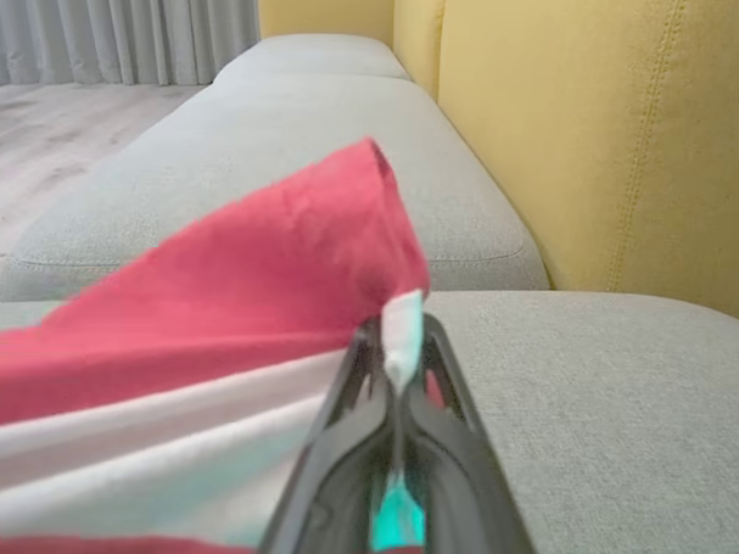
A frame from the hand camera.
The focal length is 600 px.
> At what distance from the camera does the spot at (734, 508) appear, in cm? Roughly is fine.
Maybe 24 cm.
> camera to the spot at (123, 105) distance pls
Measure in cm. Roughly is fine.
296 cm or so.
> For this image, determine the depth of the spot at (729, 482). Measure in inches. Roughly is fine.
Around 10 in.
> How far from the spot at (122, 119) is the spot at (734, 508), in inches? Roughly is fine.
I'd say 111 in.
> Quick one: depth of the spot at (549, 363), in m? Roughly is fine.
I'd estimate 0.34 m.
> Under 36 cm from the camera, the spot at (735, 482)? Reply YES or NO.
YES
